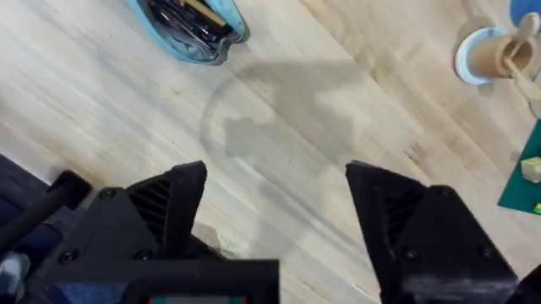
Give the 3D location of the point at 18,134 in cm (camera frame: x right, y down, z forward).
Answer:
(-37.0, -1.9, 44.5)

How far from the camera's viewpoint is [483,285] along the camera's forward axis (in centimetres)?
9.9

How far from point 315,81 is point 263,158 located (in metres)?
0.143

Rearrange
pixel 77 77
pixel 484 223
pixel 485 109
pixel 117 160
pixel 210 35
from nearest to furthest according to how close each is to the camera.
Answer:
1. pixel 210 35
2. pixel 77 77
3. pixel 117 160
4. pixel 485 109
5. pixel 484 223

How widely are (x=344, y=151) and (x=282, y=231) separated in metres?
0.171

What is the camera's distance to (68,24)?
413 millimetres

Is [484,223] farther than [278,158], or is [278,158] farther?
[484,223]

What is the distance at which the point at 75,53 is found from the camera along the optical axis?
1.390 ft

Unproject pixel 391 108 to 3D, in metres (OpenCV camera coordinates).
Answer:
(0.184, -0.062, 0.484)

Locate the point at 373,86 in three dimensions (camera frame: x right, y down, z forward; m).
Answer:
(0.151, -0.094, 0.472)

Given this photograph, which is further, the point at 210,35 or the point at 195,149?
the point at 195,149

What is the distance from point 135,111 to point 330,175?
1.036 ft

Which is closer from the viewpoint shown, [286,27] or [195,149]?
[286,27]

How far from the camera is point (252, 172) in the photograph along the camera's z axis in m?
0.493

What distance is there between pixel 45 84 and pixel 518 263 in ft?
2.825

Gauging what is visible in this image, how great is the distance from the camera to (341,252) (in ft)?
1.796

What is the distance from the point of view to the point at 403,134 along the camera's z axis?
49.8 centimetres

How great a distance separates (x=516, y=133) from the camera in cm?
51.7

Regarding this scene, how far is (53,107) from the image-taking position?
44.0cm

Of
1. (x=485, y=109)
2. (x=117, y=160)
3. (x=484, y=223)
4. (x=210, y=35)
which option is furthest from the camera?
(x=484, y=223)

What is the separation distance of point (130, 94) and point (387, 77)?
15.01 inches

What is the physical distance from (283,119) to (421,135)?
22.7 centimetres

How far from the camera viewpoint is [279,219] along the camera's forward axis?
1.704ft
